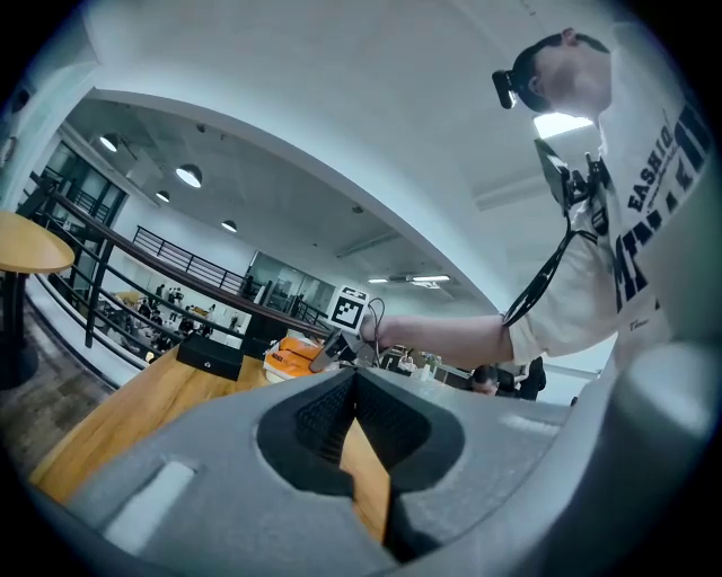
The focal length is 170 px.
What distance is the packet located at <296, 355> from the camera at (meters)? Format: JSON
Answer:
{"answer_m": 0.327}
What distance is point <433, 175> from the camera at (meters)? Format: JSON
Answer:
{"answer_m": 1.884}
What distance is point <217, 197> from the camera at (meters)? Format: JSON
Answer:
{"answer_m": 4.629}
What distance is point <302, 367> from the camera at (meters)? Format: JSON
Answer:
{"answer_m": 0.323}
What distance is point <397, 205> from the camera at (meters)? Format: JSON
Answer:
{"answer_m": 1.519}
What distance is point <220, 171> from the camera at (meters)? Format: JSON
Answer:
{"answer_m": 3.474}
